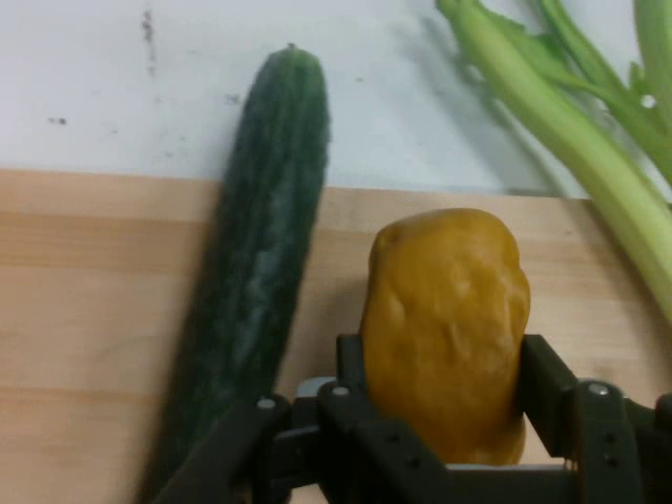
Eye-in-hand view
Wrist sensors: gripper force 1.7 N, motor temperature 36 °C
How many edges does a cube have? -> Twelve edges
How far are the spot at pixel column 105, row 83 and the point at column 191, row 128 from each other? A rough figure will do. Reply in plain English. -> Straight-line distance, the spot at pixel column 105, row 83 to the point at column 191, row 128: 5 centimeters.
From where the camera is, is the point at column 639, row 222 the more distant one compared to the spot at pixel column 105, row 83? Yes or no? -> no
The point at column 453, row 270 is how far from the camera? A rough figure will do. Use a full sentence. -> The point at column 453, row 270 sits 16 centimeters from the camera.
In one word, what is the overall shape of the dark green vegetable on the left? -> Cylindrical
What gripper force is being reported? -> 1.7 N
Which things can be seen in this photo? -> A cucumber, a lumpy mustard-yellow object, some light green stalks, a black gripper, a wooden surface and a marked white surface are in view.
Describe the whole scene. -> A black gripper is around a lumpy, shiny, mustard-yellow object near the bottom of the view. A cucumber lies to its left, and light green stalks are at the upper right. Beneath them are a light wooden surface and a white surface with dark marks.
